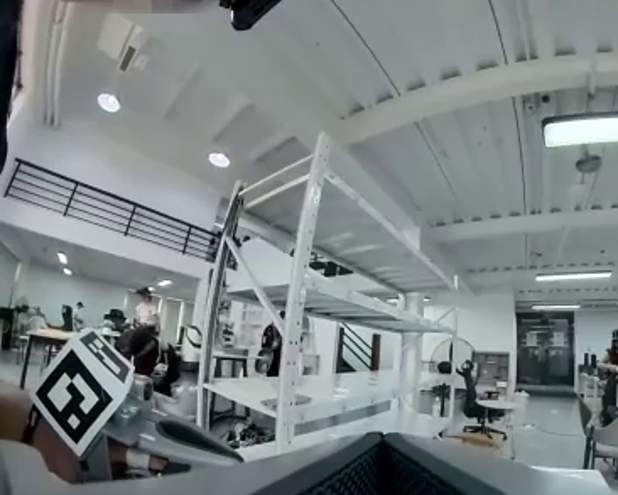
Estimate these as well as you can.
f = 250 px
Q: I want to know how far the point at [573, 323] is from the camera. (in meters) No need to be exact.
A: approx. 3.0 m
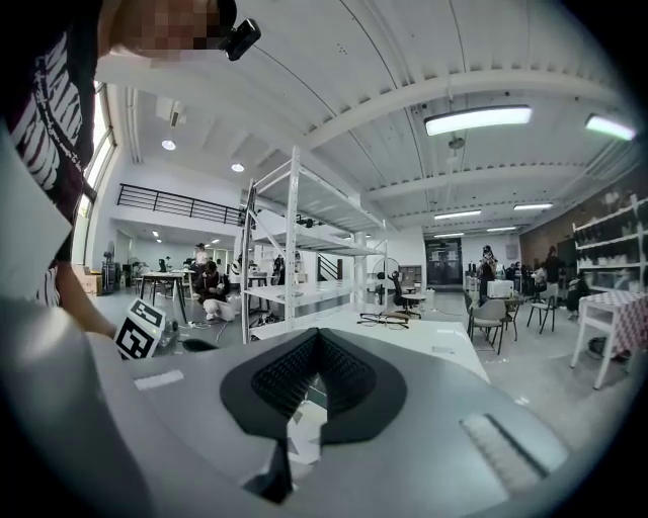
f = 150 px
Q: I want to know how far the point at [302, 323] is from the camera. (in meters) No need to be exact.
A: approx. 1.4 m
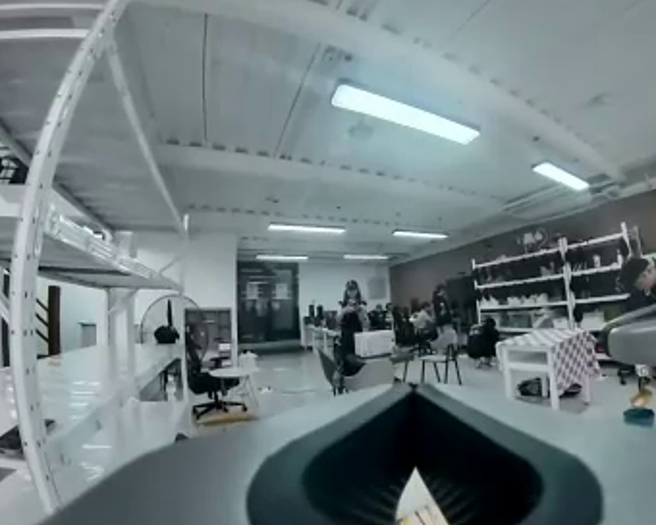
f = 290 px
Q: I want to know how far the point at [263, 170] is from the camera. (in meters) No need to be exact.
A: approx. 3.2 m
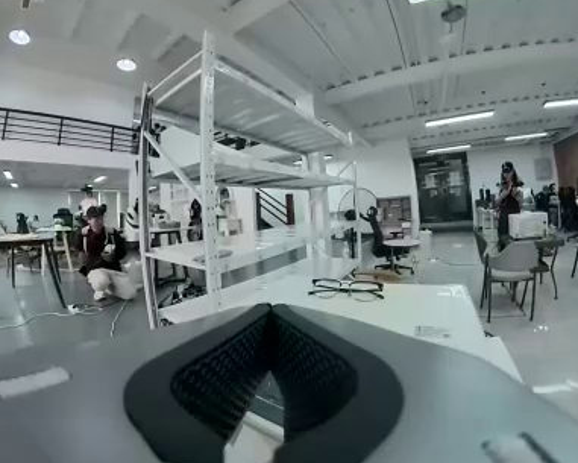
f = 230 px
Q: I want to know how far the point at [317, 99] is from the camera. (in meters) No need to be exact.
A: approx. 2.7 m
